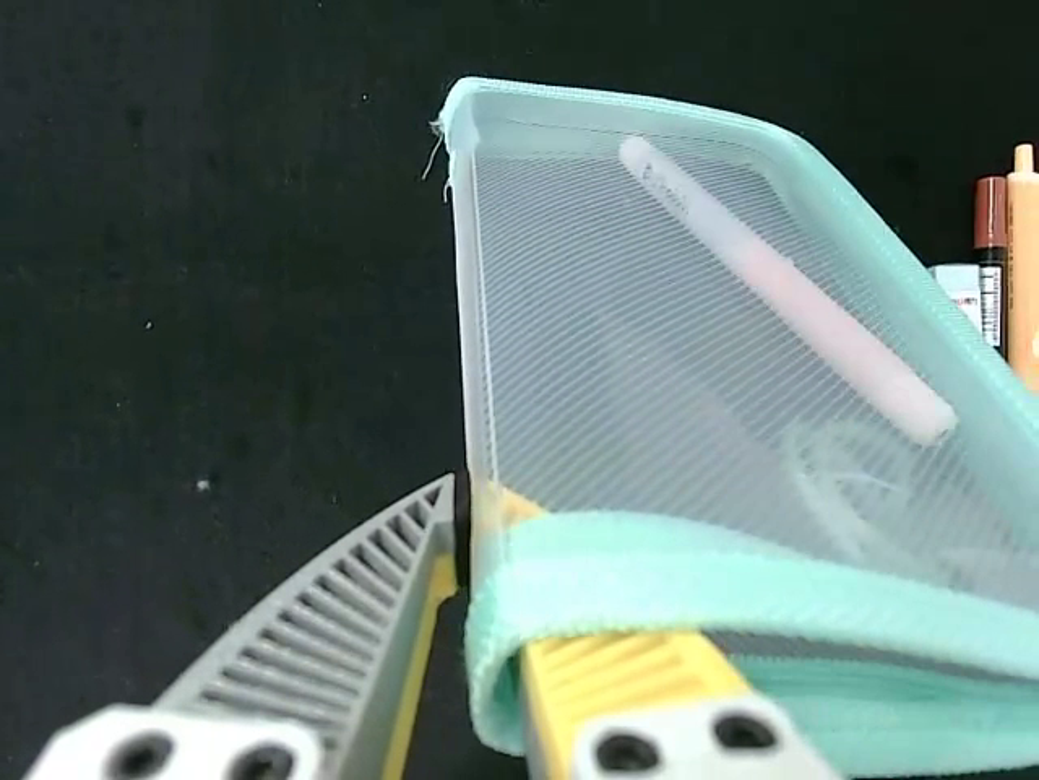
Width-wise, the pale pen comes in at 1.4 centimeters.
In real life, the pale pen is about 12.3 centimeters long.
